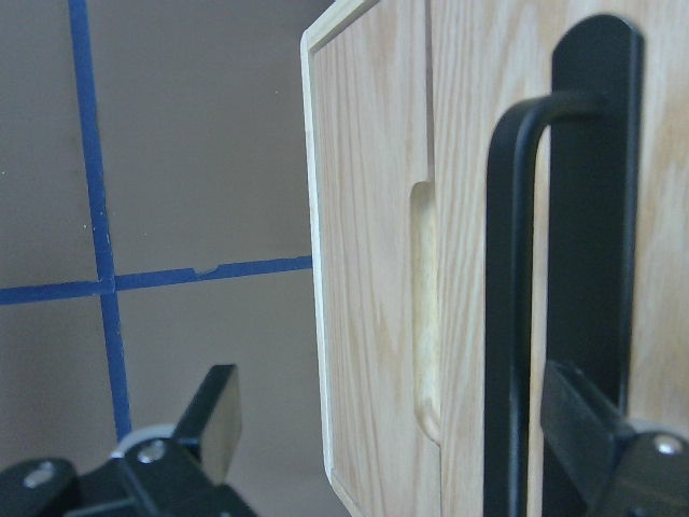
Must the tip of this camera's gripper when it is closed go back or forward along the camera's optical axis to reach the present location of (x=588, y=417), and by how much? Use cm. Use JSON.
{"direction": "back", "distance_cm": 4.4}

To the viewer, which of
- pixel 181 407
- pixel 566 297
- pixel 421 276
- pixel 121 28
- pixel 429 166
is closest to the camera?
pixel 566 297

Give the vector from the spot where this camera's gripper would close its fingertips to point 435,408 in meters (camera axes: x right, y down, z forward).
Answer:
(0.029, 0.036, 0.088)

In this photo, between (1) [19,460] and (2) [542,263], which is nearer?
(2) [542,263]

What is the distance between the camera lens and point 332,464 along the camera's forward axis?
38.1 centimetres

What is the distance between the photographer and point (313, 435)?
390 millimetres

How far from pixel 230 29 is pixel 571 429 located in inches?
12.39

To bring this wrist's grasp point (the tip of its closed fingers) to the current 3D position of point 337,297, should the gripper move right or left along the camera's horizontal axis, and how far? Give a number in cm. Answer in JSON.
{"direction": "left", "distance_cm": 2.2}

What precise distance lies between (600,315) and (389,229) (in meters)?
0.129

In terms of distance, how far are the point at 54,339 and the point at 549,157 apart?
11.98 inches

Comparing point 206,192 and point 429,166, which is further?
point 206,192

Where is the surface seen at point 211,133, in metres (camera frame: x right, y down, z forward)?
(-0.095, -0.083, 0.336)

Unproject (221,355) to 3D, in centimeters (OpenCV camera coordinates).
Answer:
(-9.3, 7.0, 35.5)

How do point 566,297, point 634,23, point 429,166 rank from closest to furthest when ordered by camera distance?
point 634,23, point 566,297, point 429,166

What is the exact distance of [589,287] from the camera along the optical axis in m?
0.149

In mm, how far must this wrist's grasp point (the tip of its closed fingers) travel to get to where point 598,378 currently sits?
62

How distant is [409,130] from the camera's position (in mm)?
232

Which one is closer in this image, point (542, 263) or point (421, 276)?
point (542, 263)

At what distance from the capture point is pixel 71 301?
0.315 metres

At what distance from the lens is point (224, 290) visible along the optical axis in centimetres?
35.1

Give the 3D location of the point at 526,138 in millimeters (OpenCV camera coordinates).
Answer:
(44, -30, 127)

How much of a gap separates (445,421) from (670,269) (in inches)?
5.04

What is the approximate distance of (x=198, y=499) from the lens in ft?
0.263

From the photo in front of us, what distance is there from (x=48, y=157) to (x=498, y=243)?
0.927ft

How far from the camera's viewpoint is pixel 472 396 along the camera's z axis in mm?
209

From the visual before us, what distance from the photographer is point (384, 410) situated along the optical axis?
11.30 inches

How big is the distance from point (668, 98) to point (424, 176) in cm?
10.9
